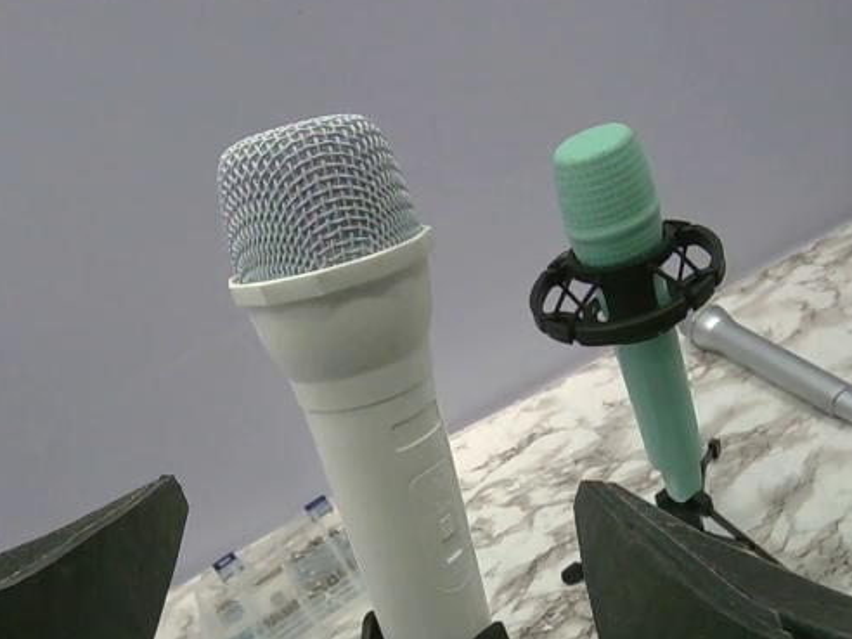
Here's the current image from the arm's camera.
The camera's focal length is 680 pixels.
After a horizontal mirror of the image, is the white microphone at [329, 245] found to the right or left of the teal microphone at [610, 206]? right
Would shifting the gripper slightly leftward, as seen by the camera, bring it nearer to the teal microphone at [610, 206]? no
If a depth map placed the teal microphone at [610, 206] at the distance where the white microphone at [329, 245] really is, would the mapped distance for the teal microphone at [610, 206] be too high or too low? too low
